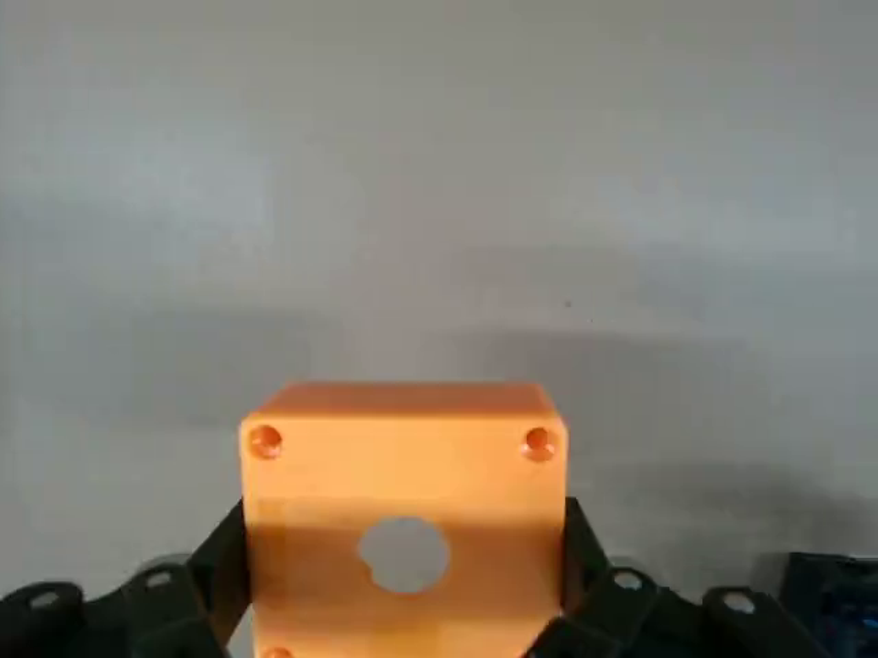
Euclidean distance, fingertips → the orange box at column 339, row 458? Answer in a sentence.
The Euclidean distance from the gripper fingertips to the orange box at column 339, row 458 is 4.3 cm.
